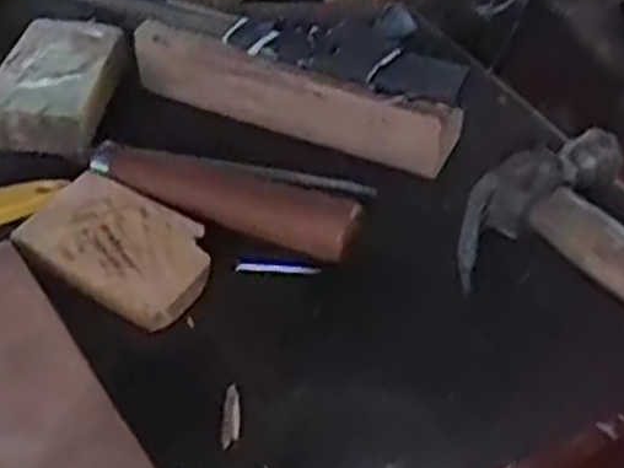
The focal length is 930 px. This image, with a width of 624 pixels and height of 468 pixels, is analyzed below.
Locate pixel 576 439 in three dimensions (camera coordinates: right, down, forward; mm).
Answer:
(116, 90, 417)

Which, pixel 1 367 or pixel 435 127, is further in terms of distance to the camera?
pixel 435 127

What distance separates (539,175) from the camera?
46.9cm

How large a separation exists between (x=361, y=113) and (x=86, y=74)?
15.7 centimetres

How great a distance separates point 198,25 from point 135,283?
16.9 centimetres

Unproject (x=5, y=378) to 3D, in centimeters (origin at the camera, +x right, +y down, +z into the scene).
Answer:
(-12.9, 6.1, 38.8)

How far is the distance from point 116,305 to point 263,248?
7.8 cm

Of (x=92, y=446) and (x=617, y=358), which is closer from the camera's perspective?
(x=92, y=446)

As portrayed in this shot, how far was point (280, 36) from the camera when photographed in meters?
0.51

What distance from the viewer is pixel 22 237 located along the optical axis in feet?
1.48

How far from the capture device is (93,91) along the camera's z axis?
512 mm

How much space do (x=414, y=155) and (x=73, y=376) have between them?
217 millimetres

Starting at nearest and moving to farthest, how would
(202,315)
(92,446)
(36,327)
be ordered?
1. (92,446)
2. (36,327)
3. (202,315)

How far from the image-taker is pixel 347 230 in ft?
1.48

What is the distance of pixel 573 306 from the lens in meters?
0.45

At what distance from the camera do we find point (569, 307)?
0.45 m

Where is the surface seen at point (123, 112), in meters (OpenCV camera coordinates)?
(-0.109, -0.070, 0.535)

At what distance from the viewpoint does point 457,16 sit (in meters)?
1.28

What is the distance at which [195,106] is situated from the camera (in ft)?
1.74

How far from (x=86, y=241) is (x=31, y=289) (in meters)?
0.04

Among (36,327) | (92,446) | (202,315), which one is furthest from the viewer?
(202,315)

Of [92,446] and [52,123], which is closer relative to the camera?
[92,446]

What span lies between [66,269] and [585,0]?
28.60 inches
